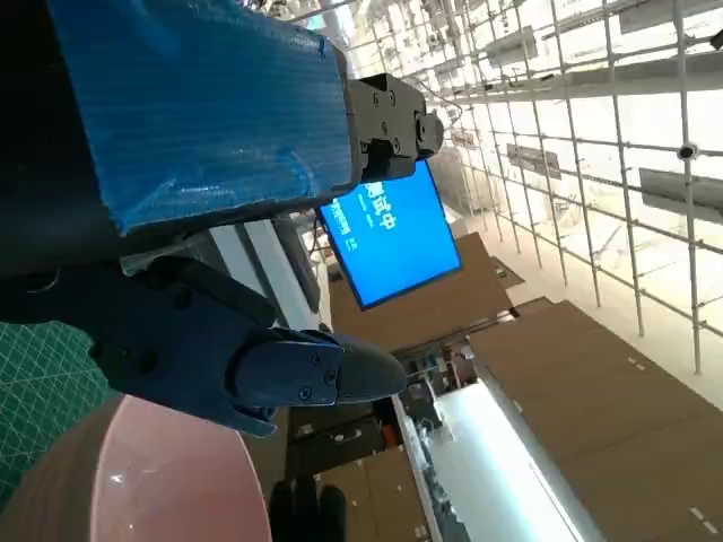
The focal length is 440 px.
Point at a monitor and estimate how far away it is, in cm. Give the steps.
Pixel: (392, 242)
Endpoints: (338, 257), (444, 213)
Size in the image = √((444 - 338)² + (257 - 213)²) = 115 px
Physical size ≈ 33.7 cm
Distance = focal length × physical size / size in the image = 440 × 33.7 / 115 = 128.9 cm
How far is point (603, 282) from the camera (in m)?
3.751
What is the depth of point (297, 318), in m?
1.104
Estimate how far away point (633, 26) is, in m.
2.604
